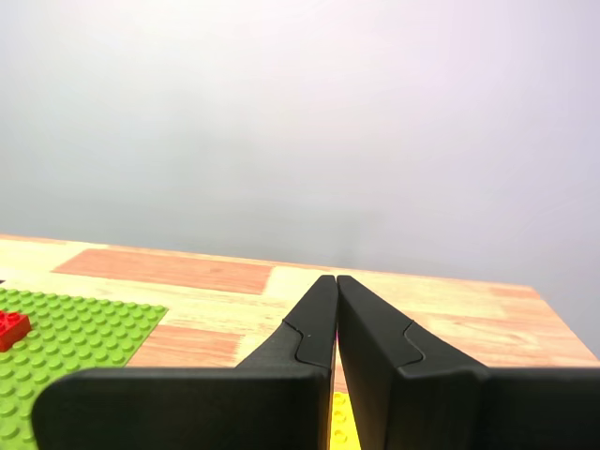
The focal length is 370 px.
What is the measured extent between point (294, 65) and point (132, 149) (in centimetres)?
49.4

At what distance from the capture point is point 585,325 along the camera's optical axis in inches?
41.17

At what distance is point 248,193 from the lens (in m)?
1.02

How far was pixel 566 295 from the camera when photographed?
102.0 cm

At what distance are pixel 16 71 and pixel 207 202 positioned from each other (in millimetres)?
593

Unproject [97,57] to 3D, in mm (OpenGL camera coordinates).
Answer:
(-527, 424, -927)

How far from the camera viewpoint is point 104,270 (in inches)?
19.46

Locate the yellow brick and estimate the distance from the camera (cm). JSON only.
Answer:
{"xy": [339, 424], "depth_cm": 28.8}

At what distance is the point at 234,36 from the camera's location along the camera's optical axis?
0.88m

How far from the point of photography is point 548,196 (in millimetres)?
933

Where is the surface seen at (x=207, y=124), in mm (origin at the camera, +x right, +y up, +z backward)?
(-257, 262, -961)

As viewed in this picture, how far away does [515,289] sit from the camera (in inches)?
19.99

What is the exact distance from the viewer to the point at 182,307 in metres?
0.43

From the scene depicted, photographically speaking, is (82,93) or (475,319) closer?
(475,319)

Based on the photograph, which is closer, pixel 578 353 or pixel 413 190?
pixel 578 353

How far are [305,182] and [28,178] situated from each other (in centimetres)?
80.6

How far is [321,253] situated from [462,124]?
49.8 cm

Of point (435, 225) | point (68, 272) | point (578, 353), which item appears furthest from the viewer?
point (435, 225)
